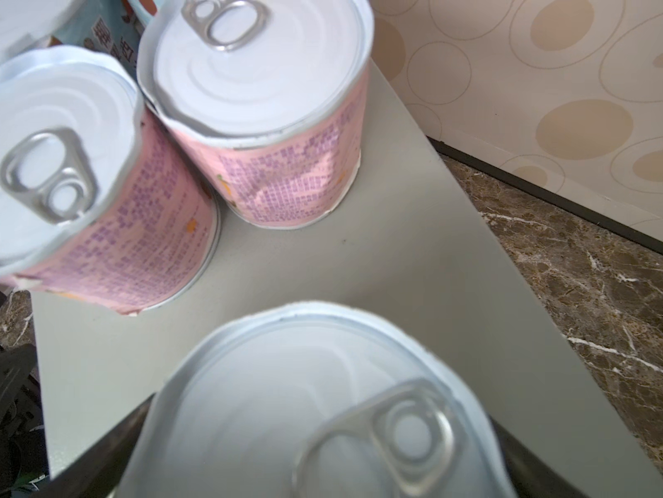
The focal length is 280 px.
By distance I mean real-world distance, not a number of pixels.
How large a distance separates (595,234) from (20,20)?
0.694 metres

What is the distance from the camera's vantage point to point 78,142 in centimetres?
7.6

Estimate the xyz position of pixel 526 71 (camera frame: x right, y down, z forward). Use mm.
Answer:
(271, -234, 417)

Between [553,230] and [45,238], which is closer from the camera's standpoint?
[45,238]

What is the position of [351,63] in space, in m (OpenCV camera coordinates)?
(0.006, -0.051, 0.082)

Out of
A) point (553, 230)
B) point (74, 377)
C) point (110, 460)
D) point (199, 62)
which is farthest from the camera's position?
point (553, 230)

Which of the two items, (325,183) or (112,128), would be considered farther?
(325,183)

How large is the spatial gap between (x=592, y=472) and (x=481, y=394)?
4.0 cm

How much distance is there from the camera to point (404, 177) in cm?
13.9

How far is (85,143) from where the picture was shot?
76 mm

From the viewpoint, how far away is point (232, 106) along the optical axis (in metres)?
0.080

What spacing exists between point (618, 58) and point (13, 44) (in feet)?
1.792

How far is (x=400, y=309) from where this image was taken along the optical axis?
0.122 m

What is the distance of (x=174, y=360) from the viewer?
115 millimetres

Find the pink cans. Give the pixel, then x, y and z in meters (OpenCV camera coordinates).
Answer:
[37,172], at (-0.086, -0.021, 0.073)

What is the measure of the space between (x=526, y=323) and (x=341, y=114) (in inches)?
4.19

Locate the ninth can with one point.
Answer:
(318, 410)

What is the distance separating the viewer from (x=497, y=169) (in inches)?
22.13

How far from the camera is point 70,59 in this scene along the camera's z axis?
8.5cm
